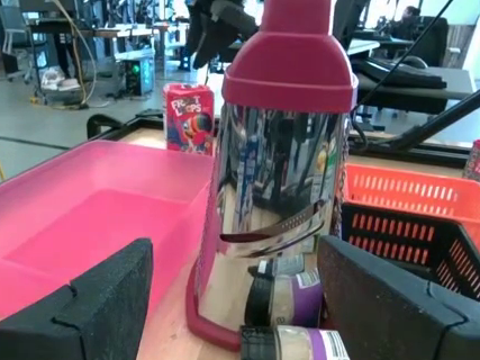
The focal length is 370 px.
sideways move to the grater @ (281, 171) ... Right by 4 cm.
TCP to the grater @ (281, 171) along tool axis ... 11 cm.
